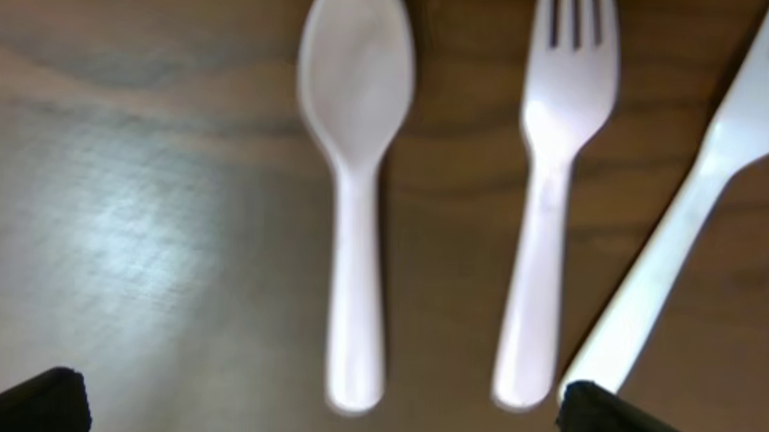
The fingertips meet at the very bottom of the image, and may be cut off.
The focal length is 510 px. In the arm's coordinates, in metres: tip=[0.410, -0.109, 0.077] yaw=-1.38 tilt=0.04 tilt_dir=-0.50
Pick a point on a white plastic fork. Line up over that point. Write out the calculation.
White plastic fork: pixel (574, 66)
Going straight down, the gripper lands at: (313, 229)
Error right in the image ≈ 0.076 m
Error up in the image ≈ 0.057 m
Image right, in the arm's axes = (cos(yaw), sin(yaw)) = (cos(-1.38), sin(-1.38)) = (0.190, -0.982)
Image up, in the arm's axes = (-sin(yaw), cos(yaw)) = (0.982, 0.190)
Move = error right × image right + error up × image up = 0.076 × (0.190, -0.982) + 0.057 × (0.982, 0.190) = (0.070, -0.064) m
Goal = tip + move = (0.410, -0.109) + (0.070, -0.064) = (0.480, -0.173) m
Length of the move = √(0.070² + (-0.064)²) = 0.095 m
Lined up to begin with (within 0.02 m)? 0.095 ≥ 0.02, so no
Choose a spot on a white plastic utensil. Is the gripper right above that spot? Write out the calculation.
White plastic utensil: pixel (356, 52)
Going straight down, the gripper lands at: (313, 229)
Error right in the image ≈ 0.013 m
Error up in the image ≈ 0.060 m
Image right, in the arm's axes = (cos(yaw), sin(yaw)) = (cos(-1.38), sin(-1.38)) = (0.190, -0.982)
Image up, in the arm's axes = (-sin(yaw), cos(yaw)) = (0.982, 0.190)
Move = error right × image right + error up × image up = 0.013 × (0.190, -0.982) + 0.060 × (0.982, 0.190) = (0.061, -0.001) m
Goal = tip + move = (0.410, -0.109) + (0.061, -0.001) = (0.471, -0.110) m
Length of the move = √(0.061² + (-0.001)²) = 0.061 m
Lined up (within 0.02 m)? 0.061 ≥ 0.02, so no
